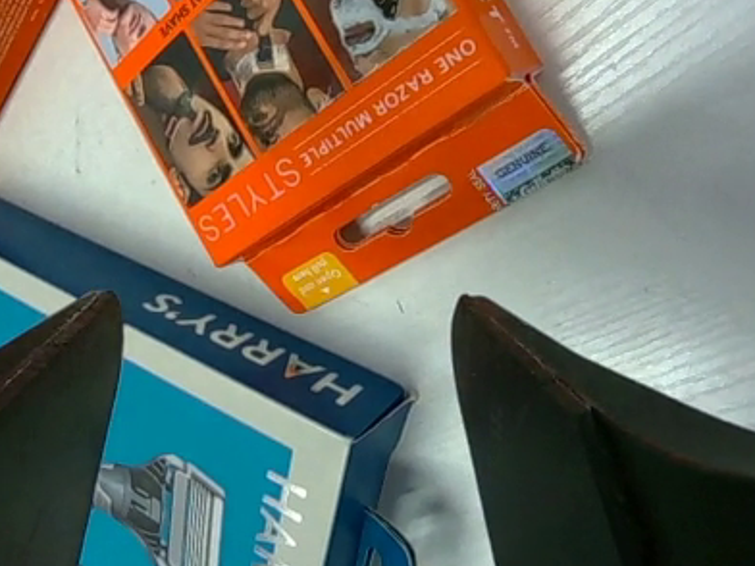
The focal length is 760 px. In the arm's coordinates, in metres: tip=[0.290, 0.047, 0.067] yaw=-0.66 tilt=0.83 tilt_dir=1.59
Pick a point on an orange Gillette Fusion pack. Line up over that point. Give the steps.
Orange Gillette Fusion pack: at (322, 62)
Spot straight below the gripper: (406, 228)
Error right in the picture ≈ -0.017 m
Error up in the picture ≈ 0.043 m
Picture right, in the arm's axes = (cos(yaw), sin(yaw)) = (cos(-0.66), sin(-0.66)) = (0.790, -0.613)
Picture up, in the arm's axes = (-sin(yaw), cos(yaw)) = (0.613, 0.790)
Move = error right · picture right + error up · picture up = -0.017 · (0.790, -0.613) + 0.043 · (0.613, 0.790) = (0.013, 0.044) m
Goal = tip + move = (0.290, 0.047) + (0.013, 0.044) = (0.303, 0.091) m
Length of the move = √(0.013² + 0.044²) = 0.046 m
Lined up already (within 0.02 m)? 0.046 ≥ 0.02, so no
